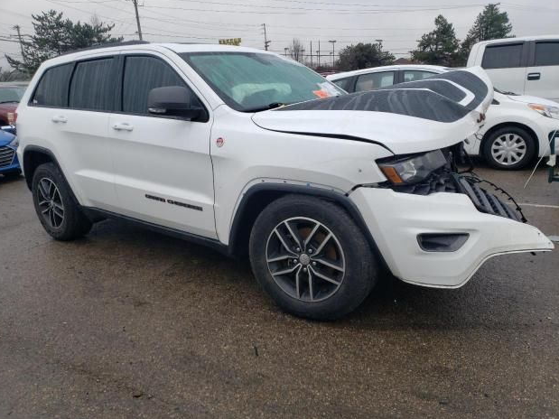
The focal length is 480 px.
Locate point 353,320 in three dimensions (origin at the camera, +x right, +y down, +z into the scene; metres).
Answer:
(0.48, 0.71, 3.11)

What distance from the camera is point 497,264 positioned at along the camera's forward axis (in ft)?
12.7

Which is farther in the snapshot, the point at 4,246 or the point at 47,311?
the point at 4,246

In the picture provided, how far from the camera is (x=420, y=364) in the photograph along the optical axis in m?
2.62

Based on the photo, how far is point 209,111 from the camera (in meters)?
3.26

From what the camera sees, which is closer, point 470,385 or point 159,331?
point 470,385

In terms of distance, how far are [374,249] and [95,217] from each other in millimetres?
2893

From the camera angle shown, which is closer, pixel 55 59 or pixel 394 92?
pixel 394 92

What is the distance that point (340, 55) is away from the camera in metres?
45.0

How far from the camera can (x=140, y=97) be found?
12.5 ft

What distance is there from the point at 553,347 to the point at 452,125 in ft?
4.49

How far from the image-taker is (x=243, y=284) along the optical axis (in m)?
3.73

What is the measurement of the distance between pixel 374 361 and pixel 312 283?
59 cm

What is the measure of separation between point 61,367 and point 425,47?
190 feet

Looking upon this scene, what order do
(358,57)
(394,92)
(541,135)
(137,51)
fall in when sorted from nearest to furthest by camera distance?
(394,92)
(137,51)
(541,135)
(358,57)

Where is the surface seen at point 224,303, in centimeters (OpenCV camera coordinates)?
(-39, 67, 343)

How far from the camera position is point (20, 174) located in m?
9.39

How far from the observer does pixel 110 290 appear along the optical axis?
3.72 m

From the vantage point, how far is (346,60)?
39.0 m

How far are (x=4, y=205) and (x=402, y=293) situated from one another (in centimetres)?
601

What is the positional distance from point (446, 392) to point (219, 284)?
190cm

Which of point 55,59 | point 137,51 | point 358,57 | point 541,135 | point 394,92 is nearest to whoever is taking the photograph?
point 394,92

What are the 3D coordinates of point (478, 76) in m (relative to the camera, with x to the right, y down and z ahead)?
(1.63, -1.09, 3.95)
